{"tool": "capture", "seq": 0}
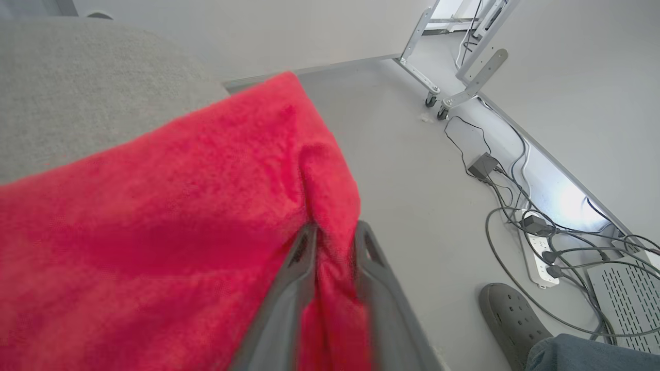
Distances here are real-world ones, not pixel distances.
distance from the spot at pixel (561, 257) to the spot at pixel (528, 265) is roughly 4.8 inches
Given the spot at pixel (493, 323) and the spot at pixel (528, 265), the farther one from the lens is the spot at pixel (528, 265).
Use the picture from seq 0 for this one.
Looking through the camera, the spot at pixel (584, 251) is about 25.9 inches away.
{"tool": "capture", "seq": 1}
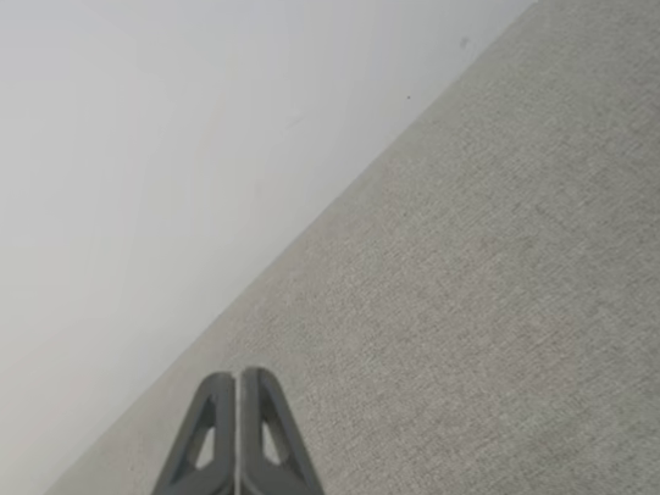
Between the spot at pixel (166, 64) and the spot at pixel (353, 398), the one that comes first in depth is the spot at pixel (353, 398).
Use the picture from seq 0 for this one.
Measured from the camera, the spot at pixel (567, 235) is 26.8 inches away.
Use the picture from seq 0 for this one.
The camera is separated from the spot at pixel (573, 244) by 26.4 inches.
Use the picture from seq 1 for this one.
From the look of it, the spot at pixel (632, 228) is 8.9 inches from the camera.
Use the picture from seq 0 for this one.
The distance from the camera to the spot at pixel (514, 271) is 23.0 inches.
